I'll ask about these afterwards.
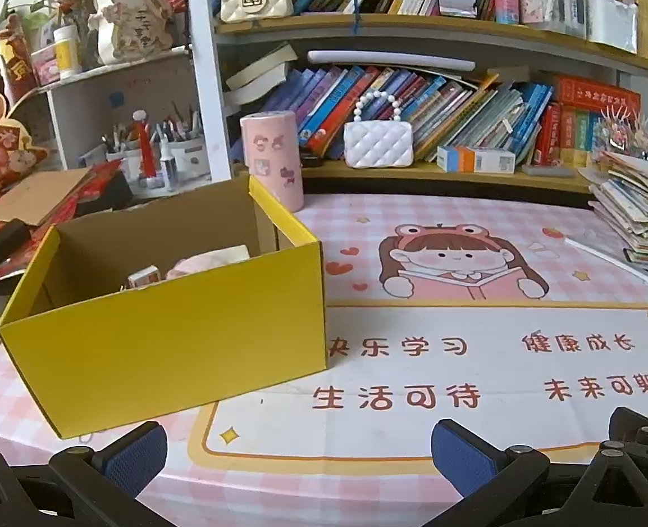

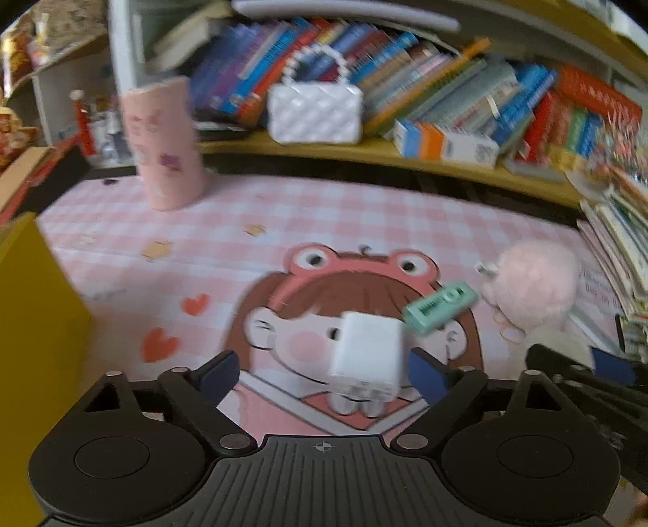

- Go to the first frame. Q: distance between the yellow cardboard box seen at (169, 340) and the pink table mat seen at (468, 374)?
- Roughly 24.4 cm.
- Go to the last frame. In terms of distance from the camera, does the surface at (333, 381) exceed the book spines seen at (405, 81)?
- No.
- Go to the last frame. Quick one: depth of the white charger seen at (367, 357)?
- Roughly 18.0 cm.
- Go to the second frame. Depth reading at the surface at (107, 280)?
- Roughly 25.6 cm.
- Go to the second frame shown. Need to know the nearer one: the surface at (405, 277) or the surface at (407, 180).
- The surface at (405, 277).
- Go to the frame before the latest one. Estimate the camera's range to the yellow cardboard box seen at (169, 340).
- Roughly 27.9 cm.
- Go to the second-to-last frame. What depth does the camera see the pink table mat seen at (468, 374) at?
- Roughly 33.6 cm.
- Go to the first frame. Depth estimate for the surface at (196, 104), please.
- Roughly 99.2 cm.
